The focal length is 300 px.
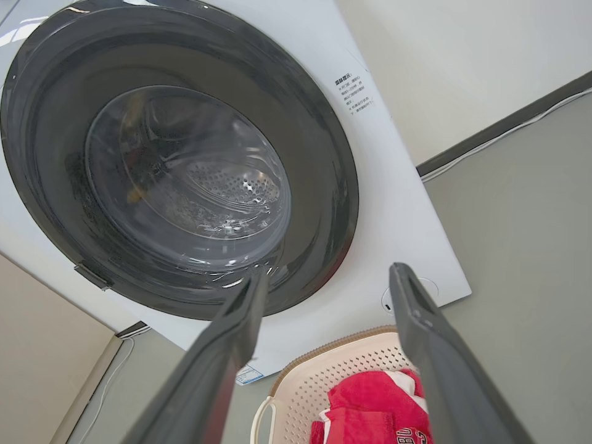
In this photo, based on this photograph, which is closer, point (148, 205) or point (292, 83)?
point (292, 83)

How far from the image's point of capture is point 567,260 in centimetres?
52.2

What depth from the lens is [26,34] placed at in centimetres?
39.5

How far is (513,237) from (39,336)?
179.9cm

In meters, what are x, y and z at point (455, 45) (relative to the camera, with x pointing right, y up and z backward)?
(0.471, 0.524, -0.888)

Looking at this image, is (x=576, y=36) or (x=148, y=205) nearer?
(x=148, y=205)

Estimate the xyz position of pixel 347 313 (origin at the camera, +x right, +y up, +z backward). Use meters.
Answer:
(0.108, -0.193, -0.619)

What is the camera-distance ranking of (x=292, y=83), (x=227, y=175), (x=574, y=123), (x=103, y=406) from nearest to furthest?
(x=292, y=83)
(x=227, y=175)
(x=574, y=123)
(x=103, y=406)

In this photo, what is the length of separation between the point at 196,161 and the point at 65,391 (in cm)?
141.2

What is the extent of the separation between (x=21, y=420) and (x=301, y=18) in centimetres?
164.4

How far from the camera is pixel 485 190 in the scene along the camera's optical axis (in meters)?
0.825

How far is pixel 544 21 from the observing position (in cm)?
84.1

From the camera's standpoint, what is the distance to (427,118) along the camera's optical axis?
1.011 m

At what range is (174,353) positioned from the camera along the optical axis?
4.014 feet

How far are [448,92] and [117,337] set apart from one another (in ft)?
6.109

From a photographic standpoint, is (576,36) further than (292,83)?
Yes

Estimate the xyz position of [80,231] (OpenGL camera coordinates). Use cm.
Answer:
(-34.7, -1.7, -51.8)

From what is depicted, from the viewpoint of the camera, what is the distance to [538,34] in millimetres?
859

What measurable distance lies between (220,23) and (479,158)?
0.922 m

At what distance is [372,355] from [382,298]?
113mm

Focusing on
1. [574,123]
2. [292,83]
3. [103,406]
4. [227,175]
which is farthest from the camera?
[103,406]

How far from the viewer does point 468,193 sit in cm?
86.0

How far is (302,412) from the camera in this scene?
0.538 meters
